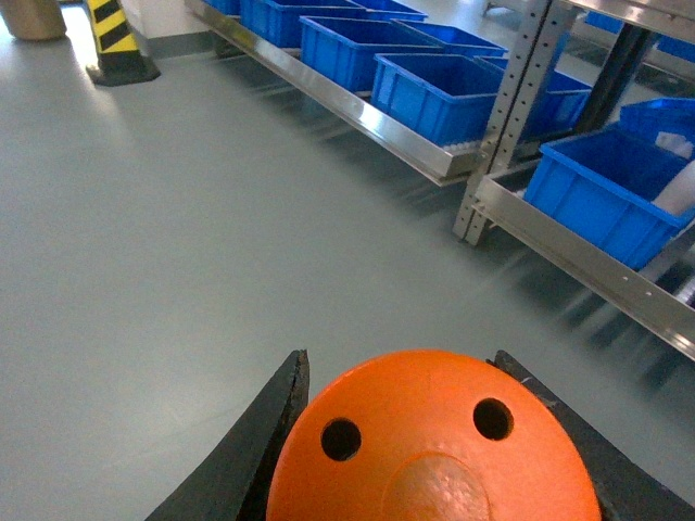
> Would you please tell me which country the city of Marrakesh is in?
Marrakesh is in Morocco.
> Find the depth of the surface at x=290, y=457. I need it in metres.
approx. 0.064 m
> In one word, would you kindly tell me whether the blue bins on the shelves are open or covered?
Open
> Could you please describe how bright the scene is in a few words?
Fairly bright and evenly lit
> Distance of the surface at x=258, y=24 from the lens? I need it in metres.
approx. 1.932 m
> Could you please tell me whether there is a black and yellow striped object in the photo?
Yes, there is a black and yellow striped object standing on the floor near the top left.
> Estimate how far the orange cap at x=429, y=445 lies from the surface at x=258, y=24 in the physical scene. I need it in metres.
approx. 2.230 m
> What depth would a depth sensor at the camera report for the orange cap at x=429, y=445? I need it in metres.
approx. 0.063 m
